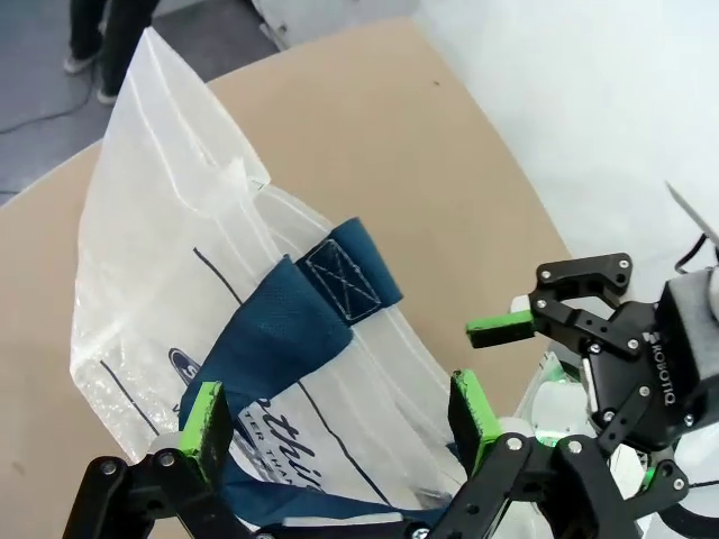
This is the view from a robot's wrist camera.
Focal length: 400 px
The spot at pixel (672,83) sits 28.5 inches from the camera.
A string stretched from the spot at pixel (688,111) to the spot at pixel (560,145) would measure 16.0 inches.
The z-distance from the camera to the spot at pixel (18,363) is 9.9 inches.
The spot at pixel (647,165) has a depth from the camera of 35.6 inches.
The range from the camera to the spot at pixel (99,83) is 41.2 inches.
